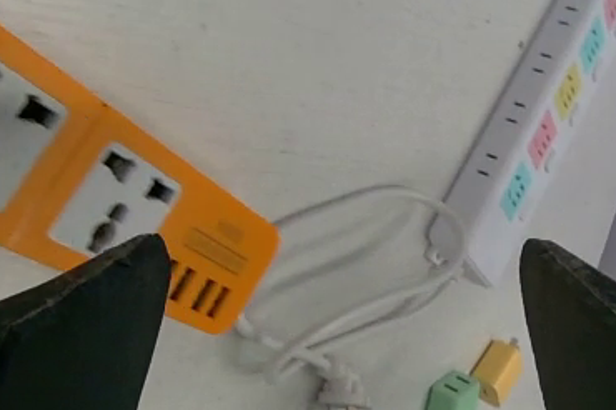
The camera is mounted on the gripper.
**Question:** By how much, and which way, is the orange power strip off to the side of the gripper? [cm] A rough figure will do. Digits only. Use signs: + is right.
**Answer:** -8

**Question:** How far must the jaws travel forward to reach the level of the orange power strip? [cm] A rough figure will do. Digits only.
**Answer:** 3

